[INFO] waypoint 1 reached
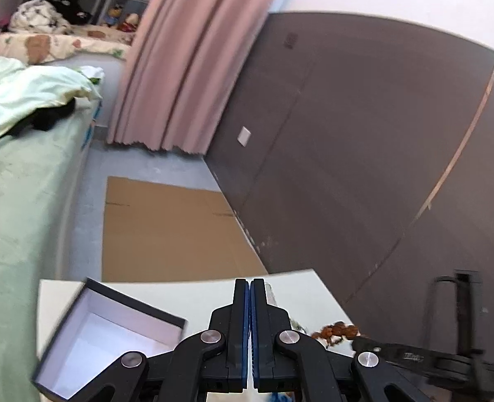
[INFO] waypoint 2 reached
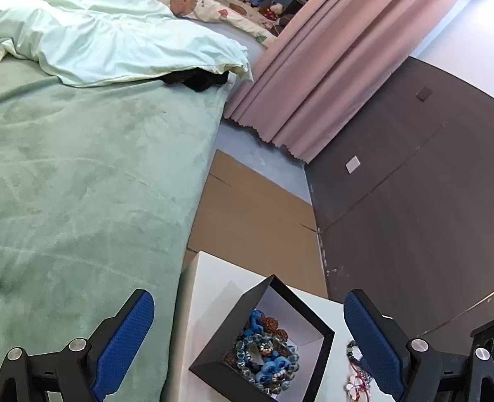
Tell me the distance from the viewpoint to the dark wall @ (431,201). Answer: approx. 81.6 cm
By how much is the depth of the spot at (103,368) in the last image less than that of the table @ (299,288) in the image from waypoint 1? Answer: 33.9 cm
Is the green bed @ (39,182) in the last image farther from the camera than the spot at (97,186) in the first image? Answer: nope
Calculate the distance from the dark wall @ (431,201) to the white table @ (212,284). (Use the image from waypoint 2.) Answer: approx. 94.9 cm
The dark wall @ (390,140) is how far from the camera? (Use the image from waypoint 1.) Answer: approx. 69.3 cm
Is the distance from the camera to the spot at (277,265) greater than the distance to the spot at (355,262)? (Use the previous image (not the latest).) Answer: yep
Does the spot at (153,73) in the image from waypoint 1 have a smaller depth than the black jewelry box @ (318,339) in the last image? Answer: nope
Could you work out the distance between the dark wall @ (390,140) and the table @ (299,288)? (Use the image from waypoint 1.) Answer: approx. 57.8 cm
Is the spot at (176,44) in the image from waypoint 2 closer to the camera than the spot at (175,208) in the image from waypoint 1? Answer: yep
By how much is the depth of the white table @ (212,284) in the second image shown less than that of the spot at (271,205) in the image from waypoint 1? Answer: 86.0 cm
